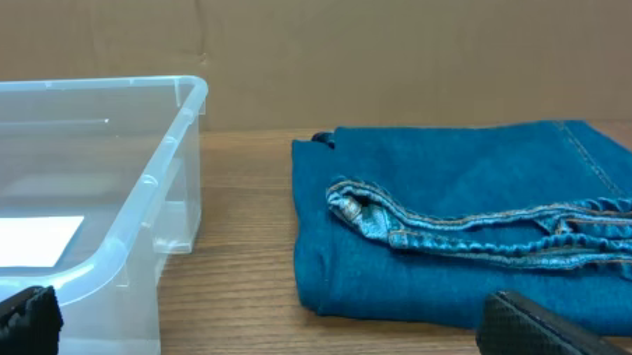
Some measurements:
(1) Depth-wise, which is further back, pixel (204, 11) or pixel (624, 333)?
Solution: pixel (204, 11)
(2) What's nearer the camera in this picture, pixel (603, 127) or pixel (474, 319)?
Solution: pixel (474, 319)
(3) Check whether pixel (105, 4) lies at a greater depth than pixel (527, 301). Write 1 for yes and 0 for no.
Solution: 1
(4) Find the distance between pixel (576, 67) and the camera. Answer in millimeters. No need to be exact.
Solution: 631 mm
(5) What is the true 3D distance from pixel (527, 301) to pixel (576, 67)? Answer in millimeters. No need to be exact.
Solution: 645 mm
(6) I want to know how far pixel (204, 11) is from pixel (474, 319). Answer in millimeters. No need to be exact.
Solution: 466 mm
(7) Taking depth into account, what's the distance between pixel (624, 333) and pixel (603, 127)? Answer in millimeters. No need to be exact.
Solution: 400 mm
